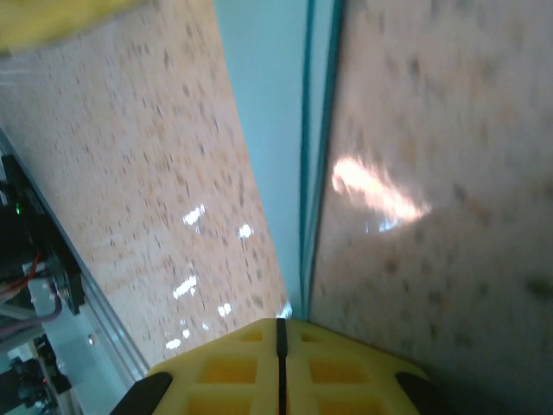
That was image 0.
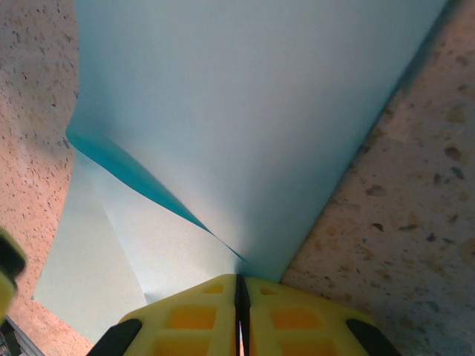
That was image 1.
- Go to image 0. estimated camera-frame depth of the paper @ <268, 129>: 7.8 centimeters
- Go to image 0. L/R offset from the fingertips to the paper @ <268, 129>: 0.4 centimeters to the left
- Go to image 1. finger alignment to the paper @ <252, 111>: 0.2 centimeters to the right, 5.6 centimeters up
